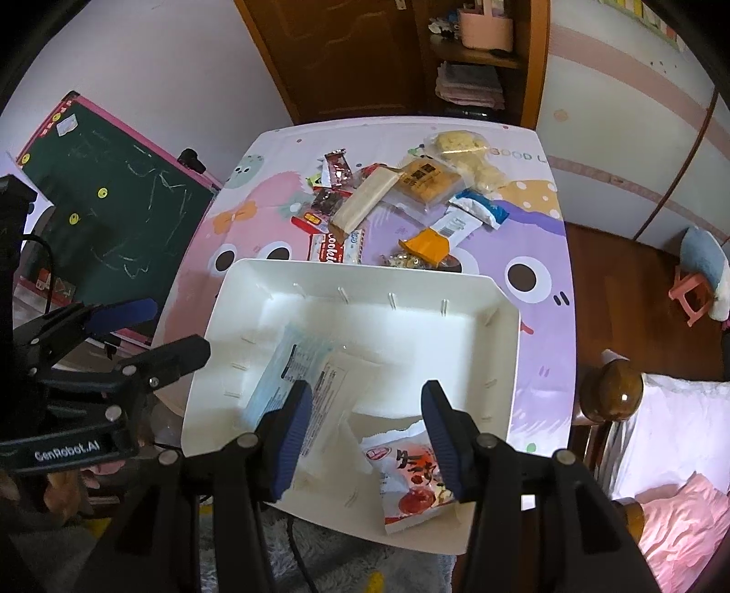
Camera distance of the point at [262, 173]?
0.502m
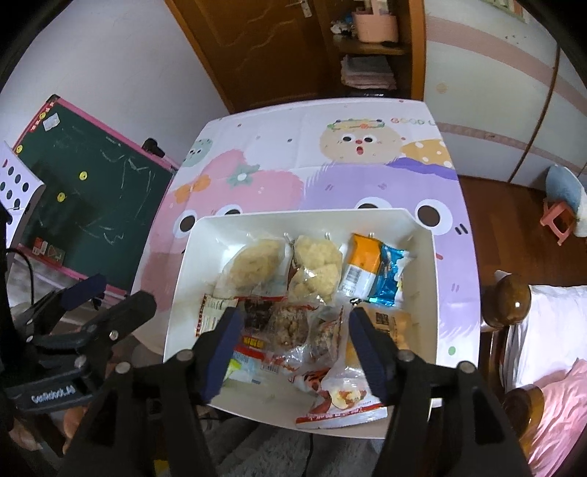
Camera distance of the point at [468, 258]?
0.262m
